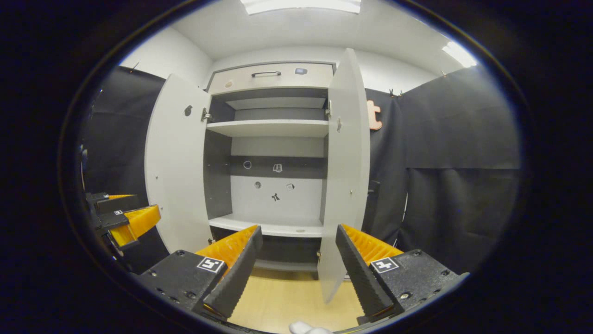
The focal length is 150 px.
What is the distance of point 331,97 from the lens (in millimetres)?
296

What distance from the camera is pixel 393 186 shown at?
70.7 cm

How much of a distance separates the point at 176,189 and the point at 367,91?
1024 millimetres

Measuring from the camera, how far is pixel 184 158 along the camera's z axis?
279 millimetres

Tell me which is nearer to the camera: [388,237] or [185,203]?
[185,203]

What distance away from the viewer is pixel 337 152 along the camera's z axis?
26.8cm

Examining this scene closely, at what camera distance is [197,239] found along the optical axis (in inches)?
12.21

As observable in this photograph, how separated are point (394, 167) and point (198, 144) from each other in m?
0.898

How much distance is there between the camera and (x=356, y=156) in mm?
171

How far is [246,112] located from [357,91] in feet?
1.624

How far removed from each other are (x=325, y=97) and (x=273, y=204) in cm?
48.3

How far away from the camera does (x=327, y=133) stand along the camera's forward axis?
0.460 metres

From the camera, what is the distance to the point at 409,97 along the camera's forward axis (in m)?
0.608

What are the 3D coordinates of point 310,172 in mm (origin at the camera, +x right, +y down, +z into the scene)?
(51, 8, 574)

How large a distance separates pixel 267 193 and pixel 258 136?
0.258 m

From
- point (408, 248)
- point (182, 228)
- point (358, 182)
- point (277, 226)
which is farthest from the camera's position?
point (408, 248)

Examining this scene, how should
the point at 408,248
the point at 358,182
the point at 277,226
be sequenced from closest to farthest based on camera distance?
1. the point at 358,182
2. the point at 277,226
3. the point at 408,248

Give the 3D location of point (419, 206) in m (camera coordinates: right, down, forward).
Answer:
(0.684, 0.226, 0.600)

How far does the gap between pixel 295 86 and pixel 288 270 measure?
2.074ft

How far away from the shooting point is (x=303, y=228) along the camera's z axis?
45.0cm

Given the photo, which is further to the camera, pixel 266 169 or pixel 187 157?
pixel 266 169

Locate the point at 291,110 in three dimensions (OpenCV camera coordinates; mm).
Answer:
(-24, -262, 530)

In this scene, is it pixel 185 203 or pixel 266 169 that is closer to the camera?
pixel 185 203
